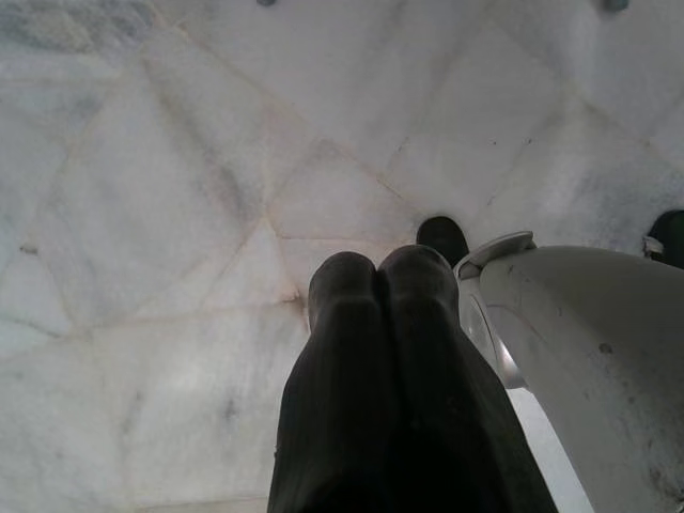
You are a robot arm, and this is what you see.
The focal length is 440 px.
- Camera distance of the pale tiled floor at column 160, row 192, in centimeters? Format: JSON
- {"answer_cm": 64.9}
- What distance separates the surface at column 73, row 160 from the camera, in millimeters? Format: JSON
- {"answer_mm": 664}
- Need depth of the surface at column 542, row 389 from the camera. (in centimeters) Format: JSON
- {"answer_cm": 18.0}
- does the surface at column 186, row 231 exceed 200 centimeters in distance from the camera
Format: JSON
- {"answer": false}
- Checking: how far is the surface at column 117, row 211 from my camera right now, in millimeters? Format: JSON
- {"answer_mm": 663}
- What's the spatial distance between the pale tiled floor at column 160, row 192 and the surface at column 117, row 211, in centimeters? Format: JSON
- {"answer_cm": 8.0}
